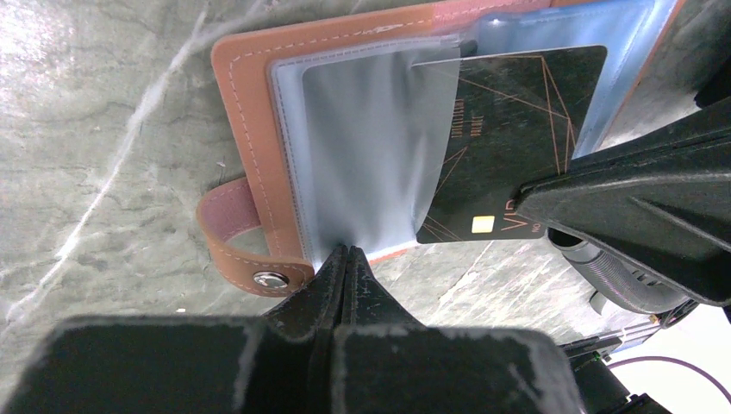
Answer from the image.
Operator: Check whether the black hose @ (643,297) sits less than 600 mm away from the jaw tips. Write 1 for yes and 0 for no.
Robot: 1
Operator: Check whether the dark credit card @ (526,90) sits less than 100 mm away from the jaw tips. Write 1 for yes and 0 for no.
Robot: 1
